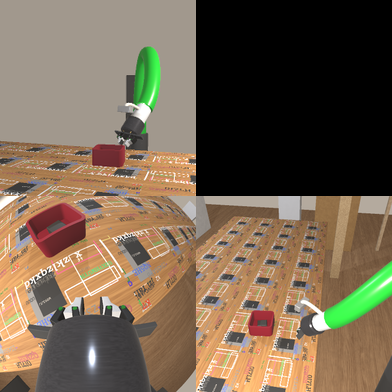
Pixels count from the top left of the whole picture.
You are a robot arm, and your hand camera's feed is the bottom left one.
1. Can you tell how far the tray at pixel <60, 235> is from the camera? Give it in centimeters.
Looks like 11.2 centimeters.
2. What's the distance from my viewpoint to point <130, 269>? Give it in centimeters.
About 16.1 centimeters from the camera.
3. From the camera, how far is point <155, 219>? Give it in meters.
Roughly 0.204 meters.
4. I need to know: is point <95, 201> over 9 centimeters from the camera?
Yes
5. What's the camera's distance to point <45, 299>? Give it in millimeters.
I'd estimate 136 millimeters.
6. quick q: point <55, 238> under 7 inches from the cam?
Yes
